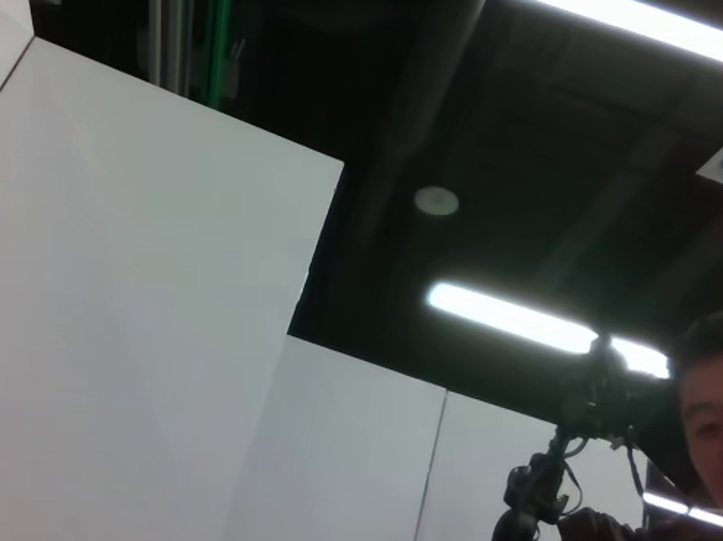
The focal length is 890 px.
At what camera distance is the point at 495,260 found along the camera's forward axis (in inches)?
152.25

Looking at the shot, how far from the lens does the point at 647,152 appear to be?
314.5 centimetres

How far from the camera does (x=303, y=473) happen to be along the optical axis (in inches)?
55.96

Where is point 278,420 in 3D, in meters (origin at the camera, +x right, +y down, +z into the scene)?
(-0.135, 0.245, 1.451)

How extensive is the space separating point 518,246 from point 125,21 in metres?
1.837

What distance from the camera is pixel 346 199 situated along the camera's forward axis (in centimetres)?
351.7

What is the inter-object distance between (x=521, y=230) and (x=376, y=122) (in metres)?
0.861

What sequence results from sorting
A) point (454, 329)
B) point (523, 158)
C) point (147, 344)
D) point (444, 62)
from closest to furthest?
point (147, 344)
point (444, 62)
point (523, 158)
point (454, 329)

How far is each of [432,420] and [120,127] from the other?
814 millimetres

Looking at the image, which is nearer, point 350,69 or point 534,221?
point 350,69

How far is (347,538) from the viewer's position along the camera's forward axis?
1391 millimetres

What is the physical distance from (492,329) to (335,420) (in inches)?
100.76

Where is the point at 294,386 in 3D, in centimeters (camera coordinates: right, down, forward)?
(-11.2, 19.6, 149.2)

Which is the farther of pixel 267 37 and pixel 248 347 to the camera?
pixel 267 37

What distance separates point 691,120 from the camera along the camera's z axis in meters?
2.980

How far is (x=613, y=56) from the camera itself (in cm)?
284.7

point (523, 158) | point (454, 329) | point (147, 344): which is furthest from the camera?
point (454, 329)

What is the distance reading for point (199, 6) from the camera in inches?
98.53

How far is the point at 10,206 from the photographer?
2.884 ft

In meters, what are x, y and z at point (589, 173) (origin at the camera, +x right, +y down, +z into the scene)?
(0.828, -0.356, 3.298)

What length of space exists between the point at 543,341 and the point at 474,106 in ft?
4.140

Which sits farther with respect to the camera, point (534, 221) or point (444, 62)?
point (534, 221)

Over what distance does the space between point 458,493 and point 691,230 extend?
7.412ft
